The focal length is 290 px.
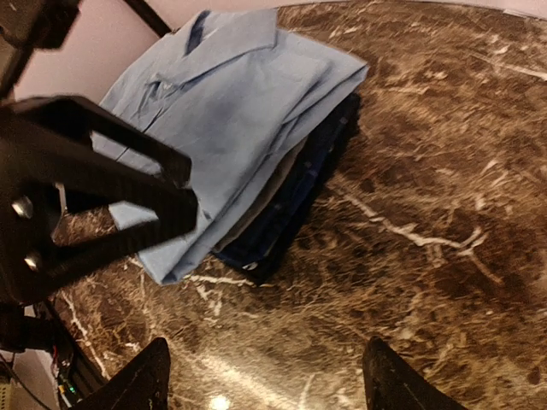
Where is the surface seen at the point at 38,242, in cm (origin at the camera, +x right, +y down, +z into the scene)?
(-8.6, 1.4, 8.7)

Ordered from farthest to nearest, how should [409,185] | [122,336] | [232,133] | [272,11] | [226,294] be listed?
[122,336], [226,294], [409,185], [272,11], [232,133]

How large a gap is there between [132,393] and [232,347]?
0.24 meters

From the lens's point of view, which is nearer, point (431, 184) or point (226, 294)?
point (431, 184)

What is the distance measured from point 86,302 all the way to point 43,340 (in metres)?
0.13

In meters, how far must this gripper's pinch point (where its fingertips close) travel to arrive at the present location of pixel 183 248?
0.11

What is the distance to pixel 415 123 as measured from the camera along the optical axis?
0.917 ft

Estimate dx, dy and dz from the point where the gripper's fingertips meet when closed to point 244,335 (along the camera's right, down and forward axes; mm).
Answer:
(-22, 80, 186)

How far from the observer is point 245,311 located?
289 millimetres

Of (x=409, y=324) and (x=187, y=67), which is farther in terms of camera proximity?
(x=187, y=67)

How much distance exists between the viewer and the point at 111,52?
1.961 ft

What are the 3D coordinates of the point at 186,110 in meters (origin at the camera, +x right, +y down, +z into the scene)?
(-0.064, -0.077, 0.222)

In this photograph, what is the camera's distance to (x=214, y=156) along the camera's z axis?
7.91 inches

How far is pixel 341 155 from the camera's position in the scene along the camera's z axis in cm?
30.6

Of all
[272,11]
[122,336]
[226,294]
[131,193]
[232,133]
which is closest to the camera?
[131,193]

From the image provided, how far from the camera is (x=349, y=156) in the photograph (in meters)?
0.30

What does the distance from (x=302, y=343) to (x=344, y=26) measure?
43.2 cm

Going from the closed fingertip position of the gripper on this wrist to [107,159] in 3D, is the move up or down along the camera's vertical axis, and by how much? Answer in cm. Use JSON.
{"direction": "up", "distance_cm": 6.8}

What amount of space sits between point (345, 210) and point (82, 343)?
1.495 ft

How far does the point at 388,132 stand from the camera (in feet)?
0.95

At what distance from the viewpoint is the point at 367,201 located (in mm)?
275

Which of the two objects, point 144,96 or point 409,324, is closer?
point 409,324

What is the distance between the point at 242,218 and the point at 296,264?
9.4 centimetres

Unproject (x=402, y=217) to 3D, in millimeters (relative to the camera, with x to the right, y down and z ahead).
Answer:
(128, 11, 254)

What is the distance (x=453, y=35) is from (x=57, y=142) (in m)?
0.44

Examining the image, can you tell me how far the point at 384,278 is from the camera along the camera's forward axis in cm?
24.3

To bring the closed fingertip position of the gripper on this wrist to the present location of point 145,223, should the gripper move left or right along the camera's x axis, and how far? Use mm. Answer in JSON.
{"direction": "left", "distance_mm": 46}
